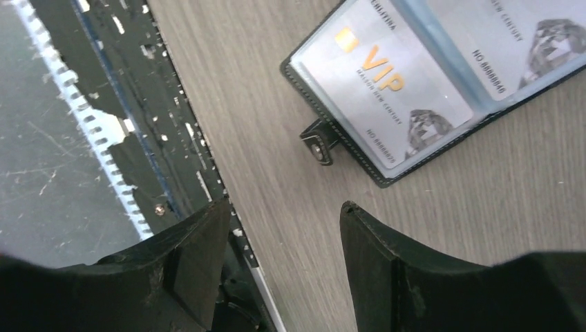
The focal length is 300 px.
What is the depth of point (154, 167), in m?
0.262
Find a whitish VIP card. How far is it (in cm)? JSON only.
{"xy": [369, 63], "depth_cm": 16.1}
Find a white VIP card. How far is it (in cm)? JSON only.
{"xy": [517, 37], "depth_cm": 13.6}
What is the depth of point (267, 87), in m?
0.200
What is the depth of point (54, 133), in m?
0.290
